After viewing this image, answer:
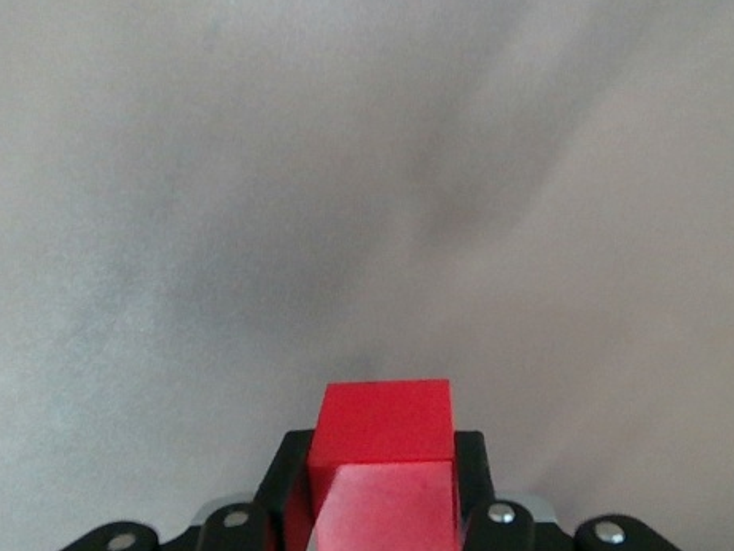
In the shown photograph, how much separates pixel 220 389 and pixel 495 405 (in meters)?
0.12

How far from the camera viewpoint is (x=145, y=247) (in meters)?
0.24

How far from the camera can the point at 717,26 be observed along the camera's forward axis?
21.1 cm

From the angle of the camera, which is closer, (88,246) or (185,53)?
(185,53)

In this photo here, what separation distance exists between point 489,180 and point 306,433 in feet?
0.40

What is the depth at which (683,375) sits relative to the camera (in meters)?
0.28

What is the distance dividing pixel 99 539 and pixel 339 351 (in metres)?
0.15

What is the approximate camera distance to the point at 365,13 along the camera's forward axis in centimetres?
20.5

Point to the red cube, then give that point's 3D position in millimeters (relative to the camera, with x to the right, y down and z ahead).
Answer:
[382,475], at (4, 46, 145)

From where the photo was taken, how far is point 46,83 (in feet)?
0.69

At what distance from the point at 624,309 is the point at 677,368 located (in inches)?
1.81

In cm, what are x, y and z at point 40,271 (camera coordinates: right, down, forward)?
(-12.0, -0.2, 23.9)

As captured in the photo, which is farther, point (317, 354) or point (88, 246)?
point (317, 354)

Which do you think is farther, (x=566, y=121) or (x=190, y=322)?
(x=190, y=322)

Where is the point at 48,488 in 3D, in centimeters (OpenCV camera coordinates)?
(-13.6, 9.1, 28.3)

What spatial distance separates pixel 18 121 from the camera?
0.21m

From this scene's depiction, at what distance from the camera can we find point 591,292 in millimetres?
258

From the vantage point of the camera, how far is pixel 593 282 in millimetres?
255
